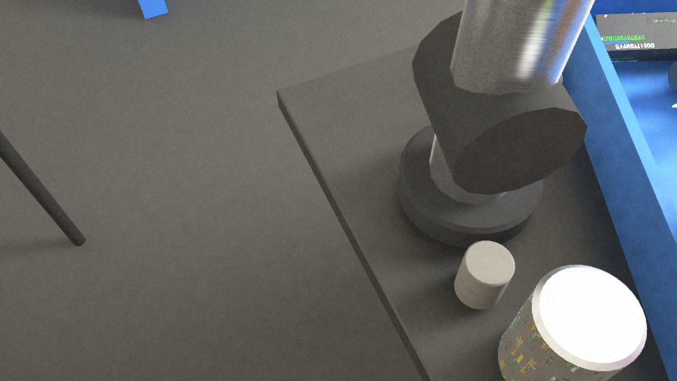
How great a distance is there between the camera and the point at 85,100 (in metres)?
1.558

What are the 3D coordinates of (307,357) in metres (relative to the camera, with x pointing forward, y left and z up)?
(1.154, 0.064, -0.341)

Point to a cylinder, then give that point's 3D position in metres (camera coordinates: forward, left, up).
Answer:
(483, 274), at (0.451, -0.116, -0.067)

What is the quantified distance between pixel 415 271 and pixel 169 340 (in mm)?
826

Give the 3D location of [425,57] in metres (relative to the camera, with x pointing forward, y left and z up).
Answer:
(0.451, -0.070, 0.106)

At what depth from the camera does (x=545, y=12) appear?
0.333 meters

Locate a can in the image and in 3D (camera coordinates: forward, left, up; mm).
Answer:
(573, 329), at (364, -152, -90)

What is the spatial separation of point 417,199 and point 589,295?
0.176m

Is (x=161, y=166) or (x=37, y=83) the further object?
(x=37, y=83)

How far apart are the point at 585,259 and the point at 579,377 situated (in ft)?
0.561

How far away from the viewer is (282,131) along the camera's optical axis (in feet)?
4.886

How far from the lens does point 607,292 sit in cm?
37.8

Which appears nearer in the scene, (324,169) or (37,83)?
(324,169)

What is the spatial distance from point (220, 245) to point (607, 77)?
0.958 m

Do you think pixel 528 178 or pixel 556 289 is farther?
pixel 528 178

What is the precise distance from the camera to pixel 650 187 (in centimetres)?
47.0

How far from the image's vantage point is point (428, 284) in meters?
0.502

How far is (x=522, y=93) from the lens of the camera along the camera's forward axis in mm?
388

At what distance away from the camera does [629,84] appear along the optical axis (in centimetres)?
63.1
